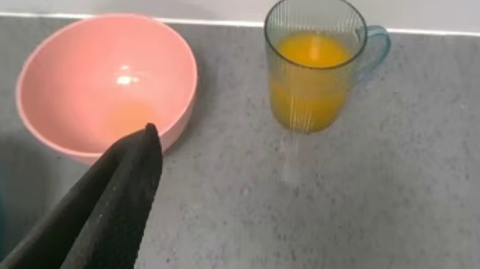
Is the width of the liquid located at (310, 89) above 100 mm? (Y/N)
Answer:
N.
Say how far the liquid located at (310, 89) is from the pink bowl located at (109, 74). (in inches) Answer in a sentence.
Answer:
The liquid located at (310, 89) and the pink bowl located at (109, 74) sit about 7.8 in from each other.
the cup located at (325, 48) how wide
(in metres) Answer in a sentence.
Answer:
The estimated width of the cup located at (325, 48) is 0.091 m.
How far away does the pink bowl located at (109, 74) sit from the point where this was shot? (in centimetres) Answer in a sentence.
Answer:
In this image, the depth of the pink bowl located at (109, 74) is roughly 43.1 cm.
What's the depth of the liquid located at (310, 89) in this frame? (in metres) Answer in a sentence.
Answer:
The liquid located at (310, 89) lies at roughly 0.378 m from the camera.
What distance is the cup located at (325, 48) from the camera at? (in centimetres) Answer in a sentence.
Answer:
Seen from the camera, the cup located at (325, 48) lies at a depth of 40.4 cm.
